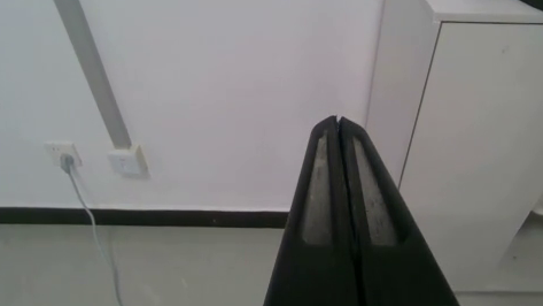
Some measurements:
### How far off is pixel (256, 10) from whoever took this picture, in centimeters? Just the number.
62.3

### Can you measure pixel (256, 10) to pixel (168, 106), in centimeters? Just the number.
26.8

### Please identify which of pixel (393, 32) and pixel (168, 106) is nearest the camera.
pixel (393, 32)

